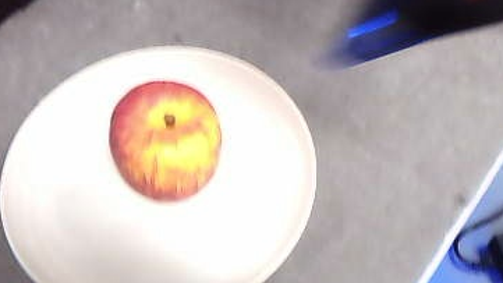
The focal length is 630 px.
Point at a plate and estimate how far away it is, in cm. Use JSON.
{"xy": [123, 257], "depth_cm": 40.4}
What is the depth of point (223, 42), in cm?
49.1
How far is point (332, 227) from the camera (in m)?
0.422
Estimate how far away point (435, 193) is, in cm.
43.4
